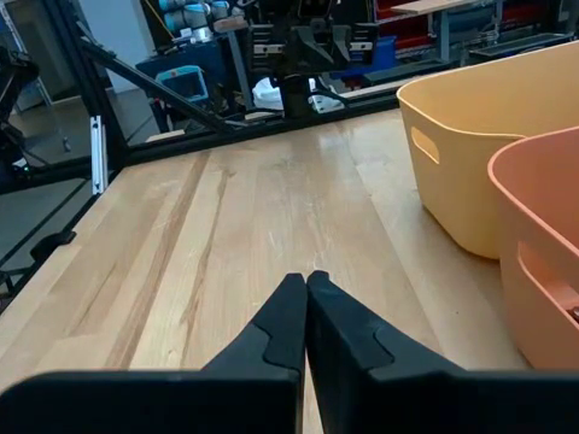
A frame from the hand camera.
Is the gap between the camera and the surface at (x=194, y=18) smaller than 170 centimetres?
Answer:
no
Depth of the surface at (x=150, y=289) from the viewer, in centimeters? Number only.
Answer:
39.0
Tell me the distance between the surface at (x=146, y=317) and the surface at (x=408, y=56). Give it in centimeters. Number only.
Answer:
419.7
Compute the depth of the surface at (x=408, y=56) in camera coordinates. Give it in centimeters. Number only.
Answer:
395.9
